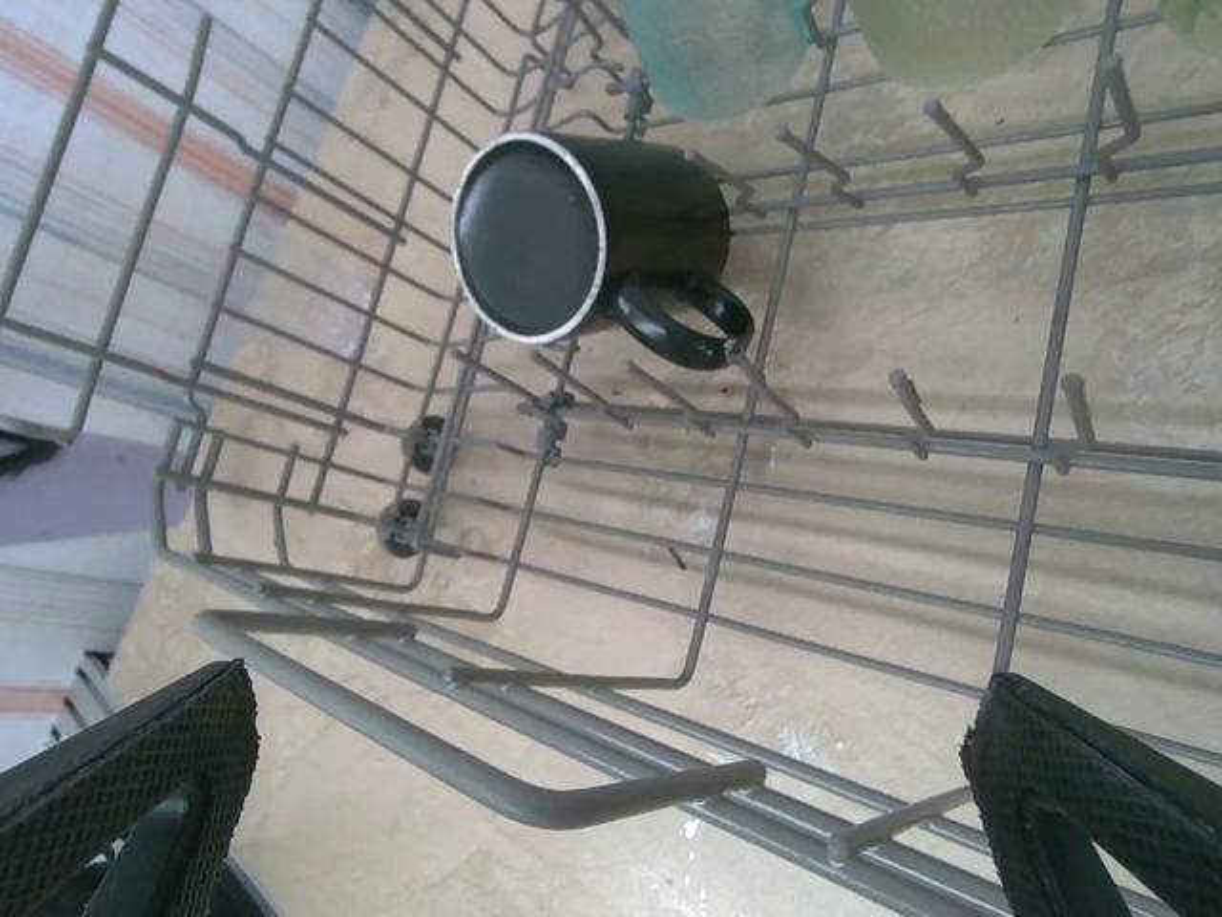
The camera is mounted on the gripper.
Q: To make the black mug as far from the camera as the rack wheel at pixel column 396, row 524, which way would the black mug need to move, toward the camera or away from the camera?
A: away from the camera
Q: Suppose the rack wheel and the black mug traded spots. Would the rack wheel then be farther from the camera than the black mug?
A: no
